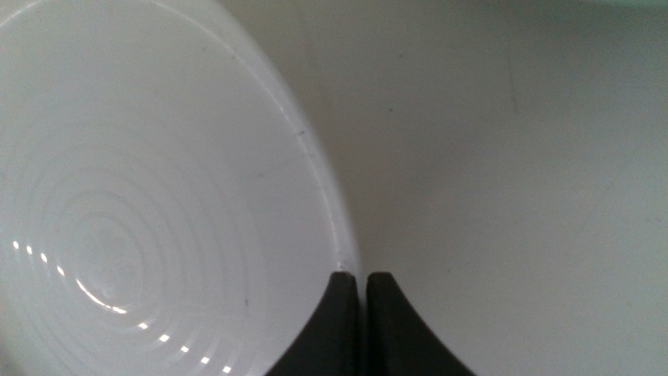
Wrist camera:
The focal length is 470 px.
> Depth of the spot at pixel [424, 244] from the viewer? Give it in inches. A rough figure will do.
approximately 6 inches
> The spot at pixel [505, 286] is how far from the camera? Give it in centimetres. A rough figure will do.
approximately 15 centimetres
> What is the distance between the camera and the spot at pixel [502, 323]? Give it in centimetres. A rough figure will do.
approximately 16 centimetres
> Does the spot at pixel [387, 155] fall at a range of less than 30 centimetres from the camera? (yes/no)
yes
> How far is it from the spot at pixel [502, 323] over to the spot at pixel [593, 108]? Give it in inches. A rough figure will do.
approximately 3 inches
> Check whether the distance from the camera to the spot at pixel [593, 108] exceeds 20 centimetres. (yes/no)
no
